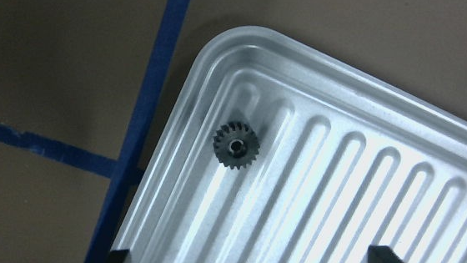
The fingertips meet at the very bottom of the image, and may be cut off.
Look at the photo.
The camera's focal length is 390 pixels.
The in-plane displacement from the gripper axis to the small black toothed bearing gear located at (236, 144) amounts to 3mm to the left and 41mm up.
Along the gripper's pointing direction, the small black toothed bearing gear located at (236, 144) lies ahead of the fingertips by 33mm.
